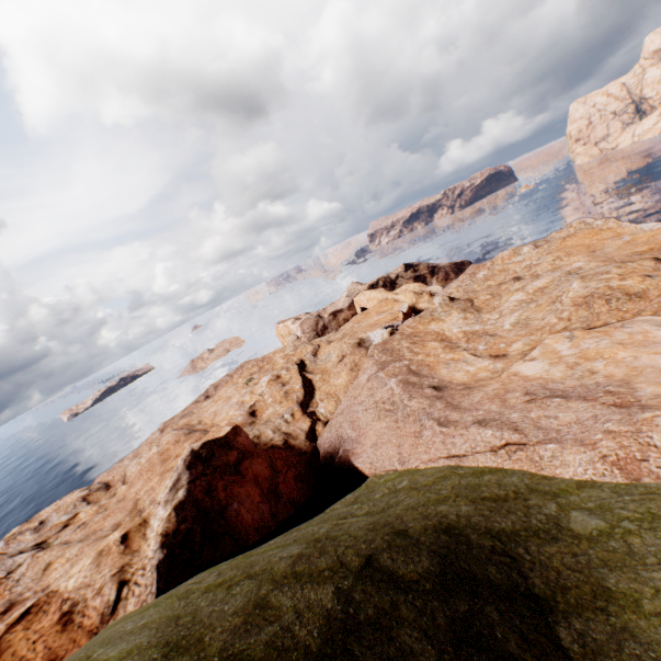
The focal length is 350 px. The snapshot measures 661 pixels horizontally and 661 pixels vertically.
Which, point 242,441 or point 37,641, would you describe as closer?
point 37,641

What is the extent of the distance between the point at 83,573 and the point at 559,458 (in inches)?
881

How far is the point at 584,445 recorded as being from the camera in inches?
668

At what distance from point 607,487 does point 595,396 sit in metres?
5.90

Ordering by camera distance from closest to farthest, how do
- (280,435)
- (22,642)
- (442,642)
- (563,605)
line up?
(442,642) < (563,605) < (22,642) < (280,435)

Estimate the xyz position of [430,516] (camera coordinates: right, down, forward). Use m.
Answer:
(4.06, 7.63, 14.62)

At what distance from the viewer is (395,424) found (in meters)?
28.8

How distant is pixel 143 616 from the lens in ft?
33.1

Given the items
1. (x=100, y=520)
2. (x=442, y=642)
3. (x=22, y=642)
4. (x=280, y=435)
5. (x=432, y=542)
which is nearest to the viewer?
(x=442, y=642)

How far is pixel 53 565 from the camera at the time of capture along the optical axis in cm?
1863

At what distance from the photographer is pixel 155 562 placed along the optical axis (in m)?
14.6

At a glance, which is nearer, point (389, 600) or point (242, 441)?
point (389, 600)

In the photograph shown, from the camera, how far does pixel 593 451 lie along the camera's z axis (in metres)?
16.6

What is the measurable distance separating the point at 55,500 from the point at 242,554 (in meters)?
87.7

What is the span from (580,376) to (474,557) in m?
15.5

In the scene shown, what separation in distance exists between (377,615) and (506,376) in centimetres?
2059

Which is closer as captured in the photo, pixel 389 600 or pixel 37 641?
pixel 389 600

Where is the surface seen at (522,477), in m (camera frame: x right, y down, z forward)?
(9.49, 7.30, 17.79)

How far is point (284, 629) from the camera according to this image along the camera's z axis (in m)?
8.10

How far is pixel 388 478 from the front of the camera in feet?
78.5

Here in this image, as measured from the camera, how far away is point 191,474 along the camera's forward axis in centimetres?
2049

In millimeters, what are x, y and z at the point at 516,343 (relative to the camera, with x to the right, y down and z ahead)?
(15894, 1143, 30405)

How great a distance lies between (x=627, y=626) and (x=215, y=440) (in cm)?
2155
